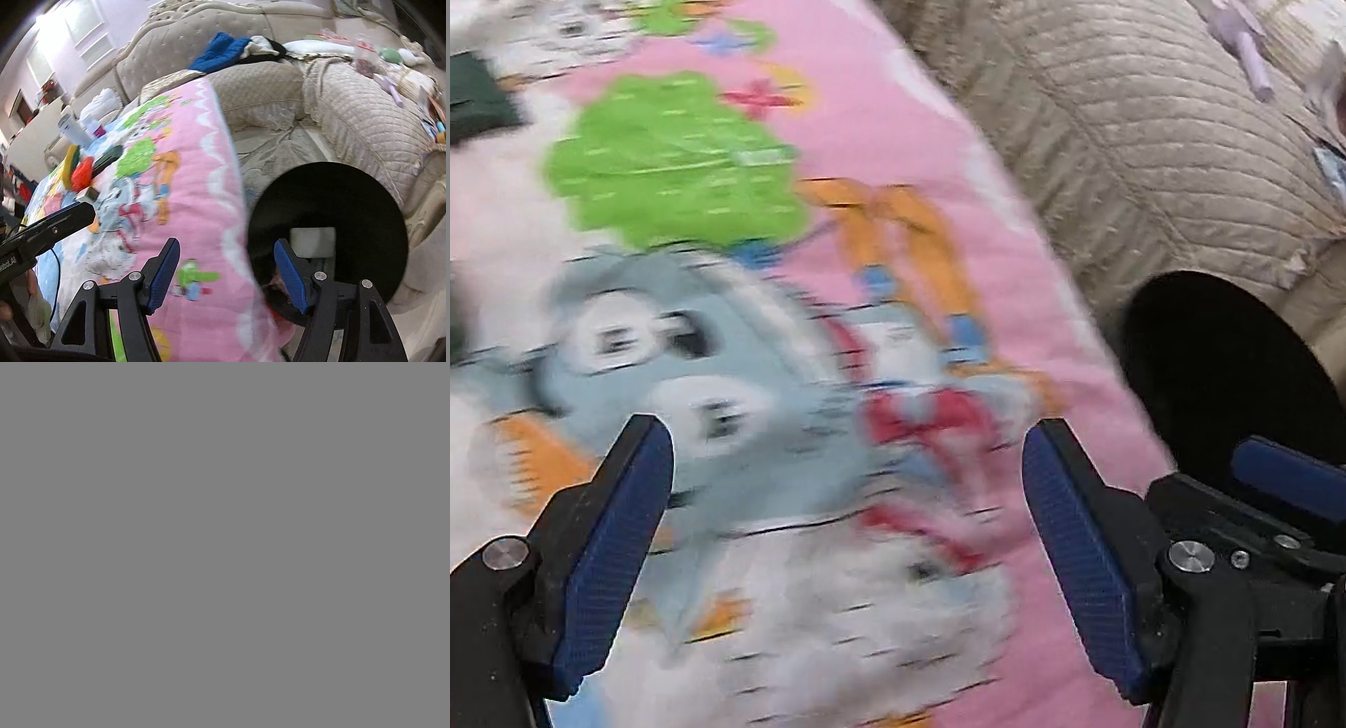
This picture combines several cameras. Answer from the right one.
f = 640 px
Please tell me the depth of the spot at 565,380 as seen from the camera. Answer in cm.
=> The depth is 16.4 centimeters.
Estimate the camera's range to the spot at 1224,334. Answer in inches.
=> About 15.0 inches from the camera.
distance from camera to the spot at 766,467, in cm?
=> Roughly 16.4 centimeters.
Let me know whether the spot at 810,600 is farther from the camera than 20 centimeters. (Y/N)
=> N
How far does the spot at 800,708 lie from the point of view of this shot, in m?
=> It's roughly 0.136 meters from the lens.
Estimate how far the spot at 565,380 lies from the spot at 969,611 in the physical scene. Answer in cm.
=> Roughly 12.9 centimeters.
